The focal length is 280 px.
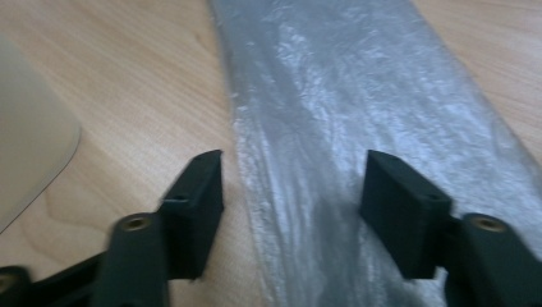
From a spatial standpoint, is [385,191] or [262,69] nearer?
[385,191]

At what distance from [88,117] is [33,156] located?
0.032m

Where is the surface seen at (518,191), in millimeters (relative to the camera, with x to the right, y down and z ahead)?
(100, 15, 111)

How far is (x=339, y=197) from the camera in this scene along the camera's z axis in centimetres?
11.0

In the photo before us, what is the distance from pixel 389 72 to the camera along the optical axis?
14.1 centimetres

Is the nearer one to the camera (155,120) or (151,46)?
(155,120)

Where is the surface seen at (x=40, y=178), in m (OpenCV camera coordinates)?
(-0.090, 0.010, 0.108)

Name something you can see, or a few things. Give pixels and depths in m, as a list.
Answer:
- bag (358, 96): 0.134 m
- bin (31, 146): 0.100 m

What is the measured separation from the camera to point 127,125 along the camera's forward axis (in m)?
0.126

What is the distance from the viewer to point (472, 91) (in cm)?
13.6

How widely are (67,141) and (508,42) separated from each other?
22.7 centimetres

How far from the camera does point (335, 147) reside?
121 mm

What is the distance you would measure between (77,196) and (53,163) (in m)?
0.017

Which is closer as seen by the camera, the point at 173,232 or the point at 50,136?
the point at 173,232

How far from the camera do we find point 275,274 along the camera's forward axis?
3.79 inches

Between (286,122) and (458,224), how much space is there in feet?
0.258

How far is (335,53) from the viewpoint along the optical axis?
145 millimetres

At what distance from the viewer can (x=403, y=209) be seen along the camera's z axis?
7.2cm
